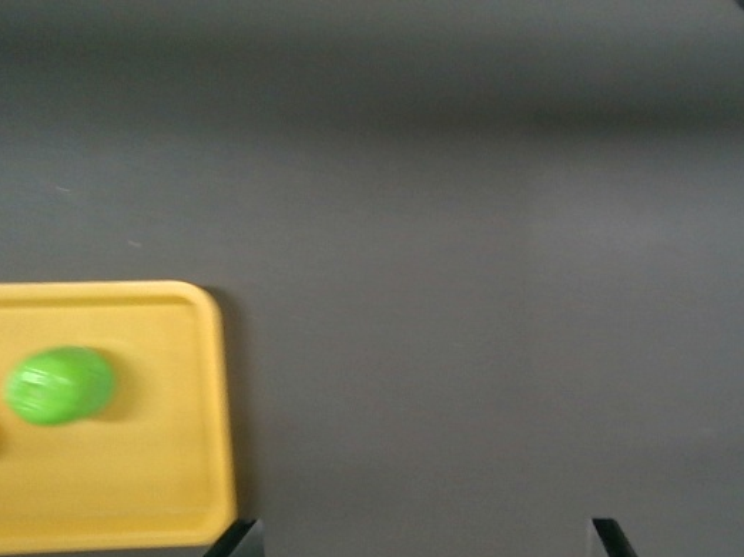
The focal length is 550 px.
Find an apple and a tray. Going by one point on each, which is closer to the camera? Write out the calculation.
Apple: pixel (57, 386), depth ≈ 47.5 cm
Tray: pixel (207, 413), depth ≈ 55.5 cm
Comparison: 47.5 < 55.5
Answer: apple
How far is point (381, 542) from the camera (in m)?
0.597
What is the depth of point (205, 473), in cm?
57.0
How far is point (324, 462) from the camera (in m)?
0.580
